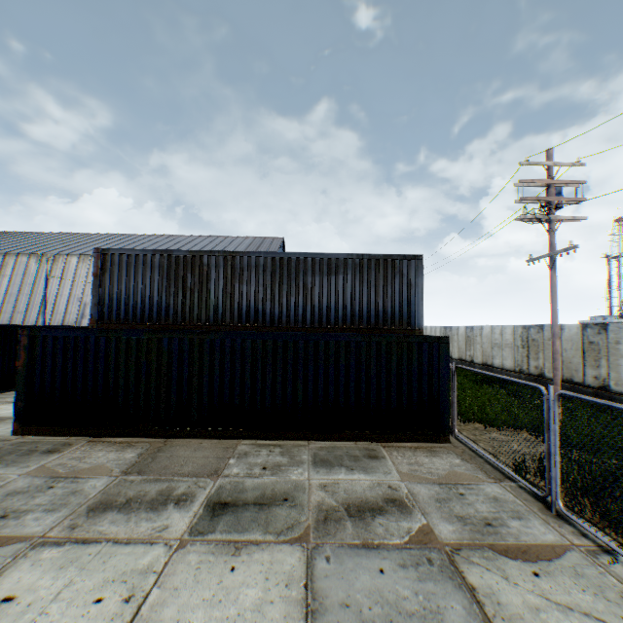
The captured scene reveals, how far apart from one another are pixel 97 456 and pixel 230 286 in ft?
20.8

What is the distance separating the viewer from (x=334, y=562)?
423 cm

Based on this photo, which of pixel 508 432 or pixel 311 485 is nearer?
pixel 311 485

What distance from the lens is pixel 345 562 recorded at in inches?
167

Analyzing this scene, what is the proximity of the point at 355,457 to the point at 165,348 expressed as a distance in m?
5.97

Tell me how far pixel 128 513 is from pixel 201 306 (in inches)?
287

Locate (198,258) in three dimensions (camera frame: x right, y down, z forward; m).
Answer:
(-4.22, -1.98, 11.60)

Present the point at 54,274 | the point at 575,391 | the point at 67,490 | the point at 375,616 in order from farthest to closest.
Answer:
the point at 54,274
the point at 575,391
the point at 67,490
the point at 375,616

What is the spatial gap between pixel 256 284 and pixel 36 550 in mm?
8625

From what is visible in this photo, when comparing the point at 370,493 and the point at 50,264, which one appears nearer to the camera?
the point at 370,493

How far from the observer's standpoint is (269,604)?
3572 mm

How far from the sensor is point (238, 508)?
5438 millimetres

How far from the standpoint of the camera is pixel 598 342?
1388cm

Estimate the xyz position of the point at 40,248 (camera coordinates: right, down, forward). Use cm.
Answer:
(-3402, -788, 3909)

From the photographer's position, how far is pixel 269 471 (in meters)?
6.86

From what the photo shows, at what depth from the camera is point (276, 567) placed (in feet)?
13.5

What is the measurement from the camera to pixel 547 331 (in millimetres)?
16844

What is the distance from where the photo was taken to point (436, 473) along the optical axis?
6.92 meters

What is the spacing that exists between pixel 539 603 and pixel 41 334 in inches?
471

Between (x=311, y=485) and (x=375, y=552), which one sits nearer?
(x=375, y=552)

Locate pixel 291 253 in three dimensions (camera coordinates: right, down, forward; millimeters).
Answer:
(-745, -2162, 11625)

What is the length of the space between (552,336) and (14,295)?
4902 cm

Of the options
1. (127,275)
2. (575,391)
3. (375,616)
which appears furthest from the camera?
(575,391)
